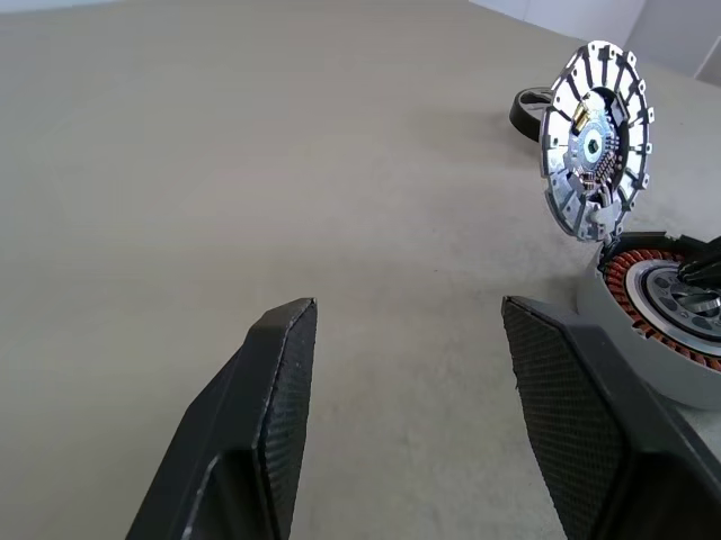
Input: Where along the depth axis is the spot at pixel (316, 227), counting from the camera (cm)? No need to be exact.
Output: ~24 centimetres.
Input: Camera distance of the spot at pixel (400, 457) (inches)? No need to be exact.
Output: ~6 inches.
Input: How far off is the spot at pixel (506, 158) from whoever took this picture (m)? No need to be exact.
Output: ~0.32 metres.
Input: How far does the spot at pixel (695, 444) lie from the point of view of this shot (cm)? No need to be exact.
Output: ~6 centimetres.
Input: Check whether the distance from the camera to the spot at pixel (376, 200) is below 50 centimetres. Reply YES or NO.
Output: YES.
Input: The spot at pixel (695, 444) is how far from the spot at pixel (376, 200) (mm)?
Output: ~217 millimetres.
